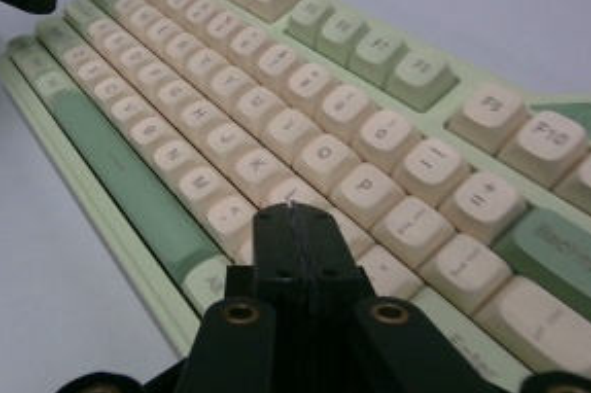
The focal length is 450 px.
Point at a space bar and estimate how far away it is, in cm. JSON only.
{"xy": [176, 239], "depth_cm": 14.9}
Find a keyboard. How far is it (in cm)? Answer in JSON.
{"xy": [223, 97], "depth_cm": 18.0}
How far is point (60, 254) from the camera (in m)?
0.192
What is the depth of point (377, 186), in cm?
14.0
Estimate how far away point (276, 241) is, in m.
0.087
